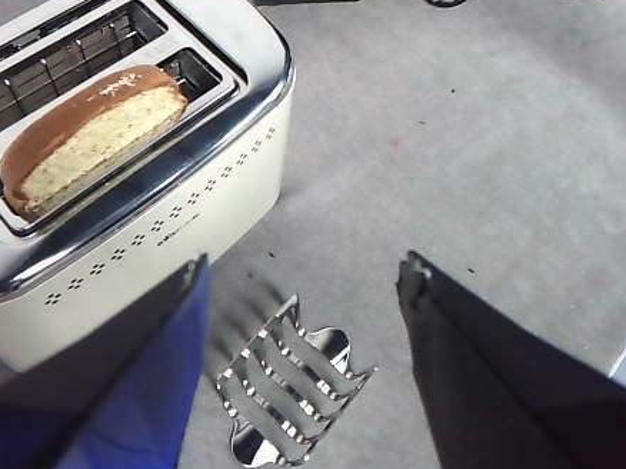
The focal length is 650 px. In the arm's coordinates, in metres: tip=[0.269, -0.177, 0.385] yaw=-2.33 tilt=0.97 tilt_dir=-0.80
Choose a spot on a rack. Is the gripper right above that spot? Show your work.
Rack: at (285, 386)
Going straight down, the gripper lands: below the image
Gap right in the image ≈ 0.003 m
Gap up in the image ≈ 0.076 m
Image right, in the arm's axes = (cos(yaw), sin(yaw)) = (cos(-2.33), sin(-2.33)) = (-0.688, -0.725)
Image up, in the arm's axes = (-sin(yaw), cos(yaw)) = (0.725, -0.688)
Move = gap right · image right + gap up · image up = 0.003 · (-0.688, -0.725) + 0.076 · (0.725, -0.688) = (0.053, -0.054) m
New position = tip + move = (0.269, -0.177) + (0.053, -0.054) = (0.322, -0.231) m
Distance to move = √(0.053² + (-0.054)²) = 0.076 m
Lined up (within 0.02 m)? 0.076 ≥ 0.02, so no
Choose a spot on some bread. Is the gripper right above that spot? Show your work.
Bread: at (93, 136)
Going straight down, the gripper lands: below the image
Gap right in the image ≈ -0.100 m
Gap up in the image ≈ 0.138 m
Image right, in the arm's axes = (cos(yaw), sin(yaw)) = (cos(-2.33), sin(-2.33)) = (-0.688, -0.725)
Image up, in the arm's axes = (-sin(yaw), cos(yaw)) = (0.725, -0.688)
Move = gap right · image right + gap up · image up = -0.100 · (-0.688, -0.725) + 0.138 · (0.725, -0.688) = (0.169, -0.022) m
New position = tip + move = (0.269, -0.177) + (0.169, -0.022) = (0.438, -0.199) m
Distance to move = √(0.169² + (-0.022)²) = 0.170 m
Lined up (within 0.02 m)? 0.170 ≥ 0.02, so no
